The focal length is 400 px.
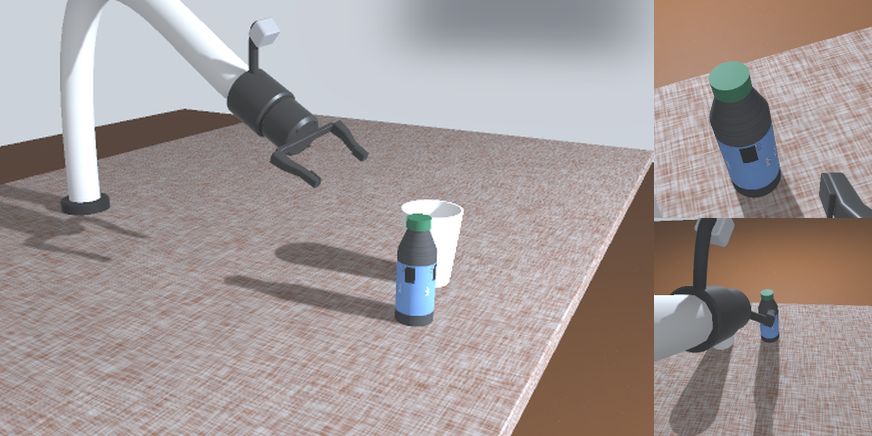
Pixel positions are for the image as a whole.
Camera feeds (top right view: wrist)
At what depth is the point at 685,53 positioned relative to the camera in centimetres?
173.3

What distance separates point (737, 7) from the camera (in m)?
1.906

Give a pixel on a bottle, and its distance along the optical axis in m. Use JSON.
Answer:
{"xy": [743, 130], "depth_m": 0.306}

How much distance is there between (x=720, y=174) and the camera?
40.1 cm

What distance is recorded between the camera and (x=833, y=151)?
1.317ft

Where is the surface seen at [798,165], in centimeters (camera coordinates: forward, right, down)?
(39.6, 3.5, 5.5)

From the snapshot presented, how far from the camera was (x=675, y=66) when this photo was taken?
1687 millimetres

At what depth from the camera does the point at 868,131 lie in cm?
41.1

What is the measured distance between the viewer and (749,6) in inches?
74.69

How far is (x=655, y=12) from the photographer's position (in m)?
1.975
